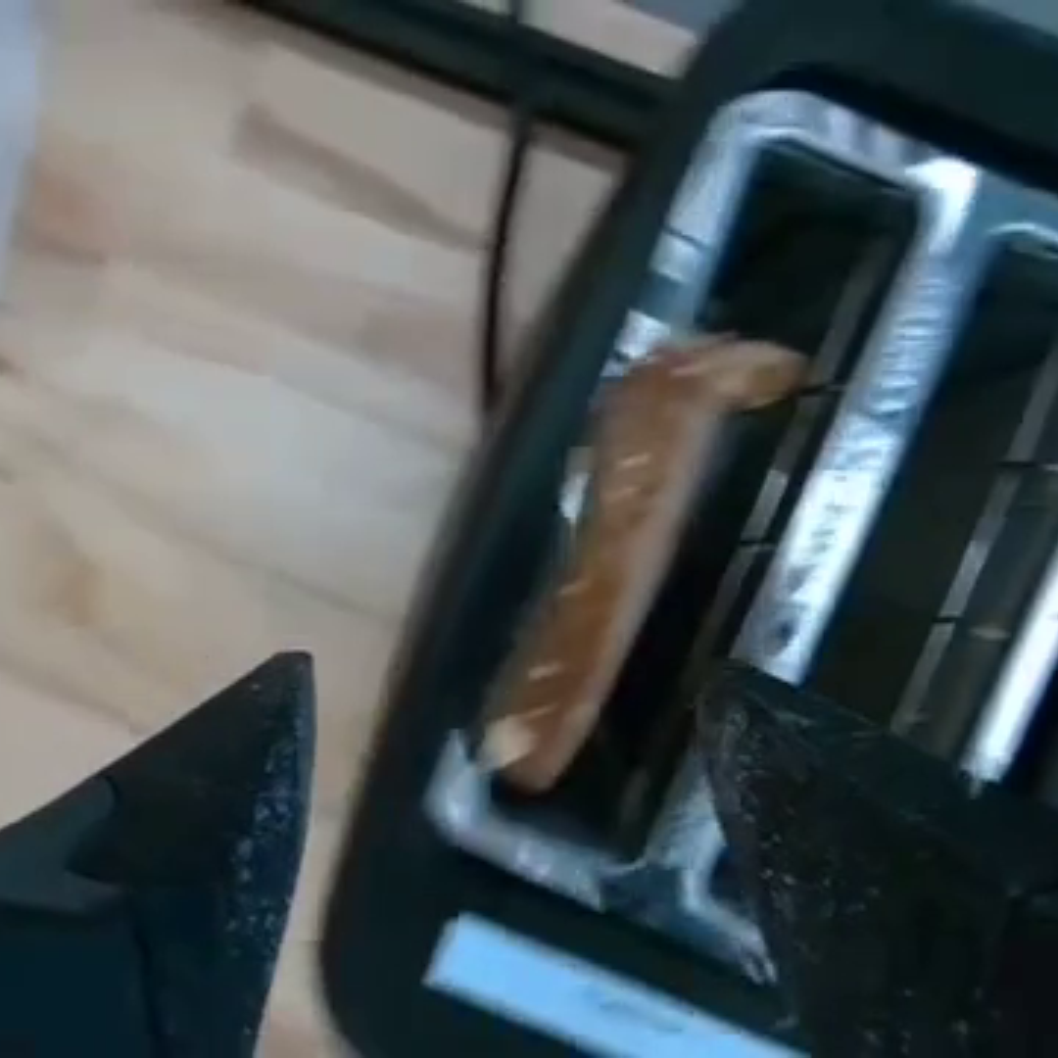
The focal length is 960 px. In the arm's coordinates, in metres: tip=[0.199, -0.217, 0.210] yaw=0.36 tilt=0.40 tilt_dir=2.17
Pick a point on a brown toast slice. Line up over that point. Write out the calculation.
Brown toast slice: at (627, 565)
Spot straight below the gripper: (517, 647)
Error right in the picture ≈ 0.021 m
Error up in the picture ≈ 0.016 m
Picture right, in the arm's axes = (cos(yaw), sin(yaw)) = (cos(0.36), sin(0.36)) = (0.936, 0.352)
Picture up, in the arm's axes = (-sin(yaw), cos(yaw)) = (-0.352, 0.936)
Move = error right × picture right + error up × picture up = 0.021 × (0.936, 0.352) + 0.016 × (-0.352, 0.936) = (0.014, 0.022) m
New position = tip + move = (0.199, -0.217) + (0.014, 0.022) = (0.213, -0.195) m
Length of the move = √(0.014² + 0.022²) = 0.026 m
Lined up to begin with (within 0.02 m)? 0.026 ≥ 0.02, so no
